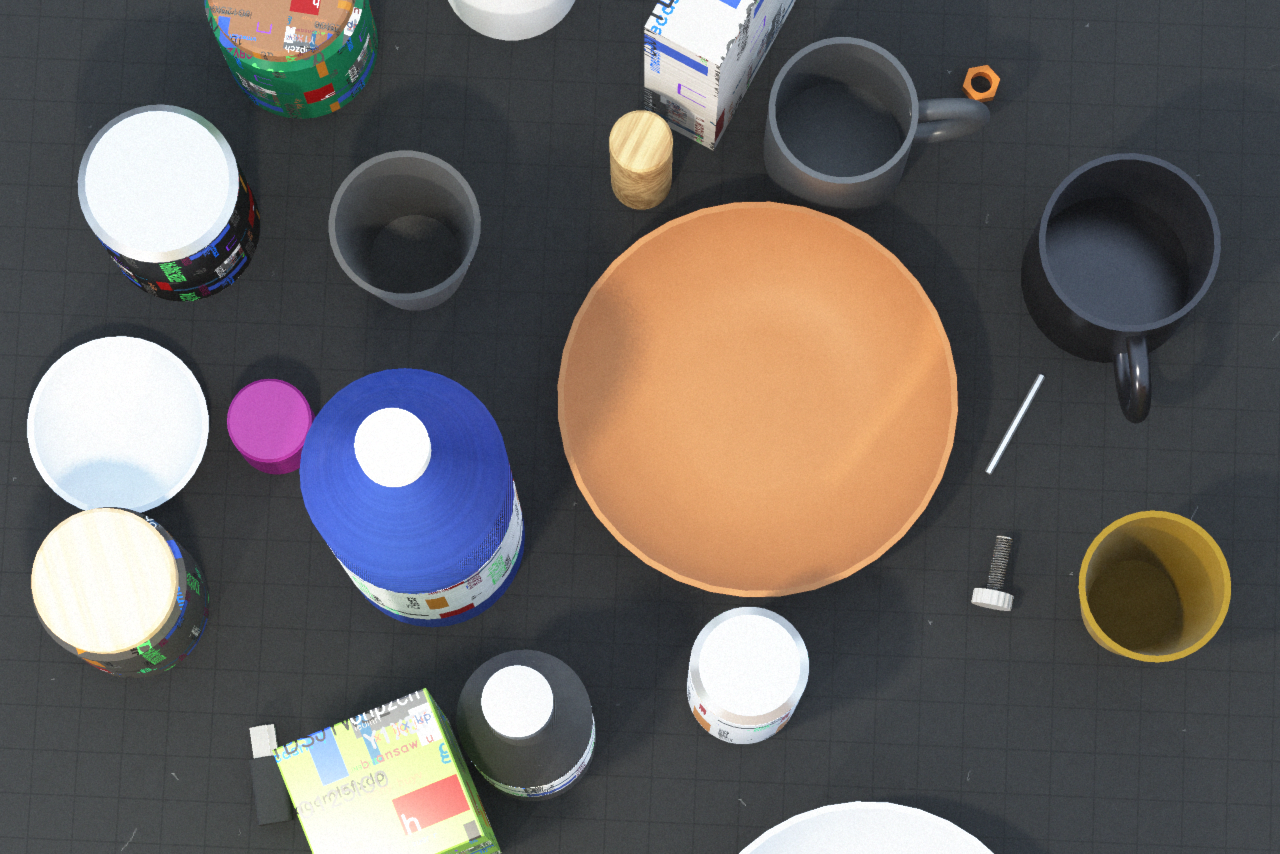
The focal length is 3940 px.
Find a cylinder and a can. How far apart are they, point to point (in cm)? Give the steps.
Cylinder: at (641, 159), depth ≈ 182.6 cm
Can: at (169, 202), depth ≈ 180.3 cm
Gap in the image plane ≈ 21.7 cm
Depth gap = 182.6 − 180.3 = 2.3 cm
Distance = √(gap in the image plane² + depth gap²) = √(21.7² + 2.3²) = 21.8 cm
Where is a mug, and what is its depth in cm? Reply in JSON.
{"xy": [852, 126], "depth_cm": 191.6}
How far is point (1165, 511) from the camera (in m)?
1.803
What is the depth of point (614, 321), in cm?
188.3
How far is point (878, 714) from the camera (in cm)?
187.8
